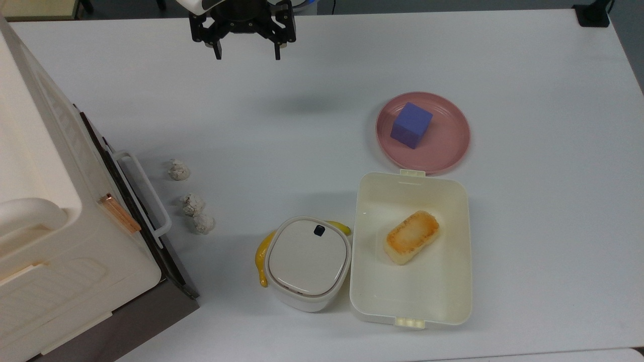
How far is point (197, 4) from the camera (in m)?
0.517
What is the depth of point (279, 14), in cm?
63.3
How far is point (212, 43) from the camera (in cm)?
67.6
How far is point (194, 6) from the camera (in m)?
0.515
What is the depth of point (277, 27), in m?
0.676
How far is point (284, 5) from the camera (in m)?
0.629
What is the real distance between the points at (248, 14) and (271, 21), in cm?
8.0
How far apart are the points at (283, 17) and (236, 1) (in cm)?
8.0
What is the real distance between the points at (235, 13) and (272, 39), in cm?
9.4
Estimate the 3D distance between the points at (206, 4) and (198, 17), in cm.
10.8
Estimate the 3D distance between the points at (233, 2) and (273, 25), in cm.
11.0
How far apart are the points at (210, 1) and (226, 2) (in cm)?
4.5
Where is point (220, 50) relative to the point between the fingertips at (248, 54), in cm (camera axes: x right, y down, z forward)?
-4.2, -0.4, -0.9
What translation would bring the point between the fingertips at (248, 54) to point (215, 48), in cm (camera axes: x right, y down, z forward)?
-4.5, 0.0, -3.2
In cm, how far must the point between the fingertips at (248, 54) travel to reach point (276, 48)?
5.6
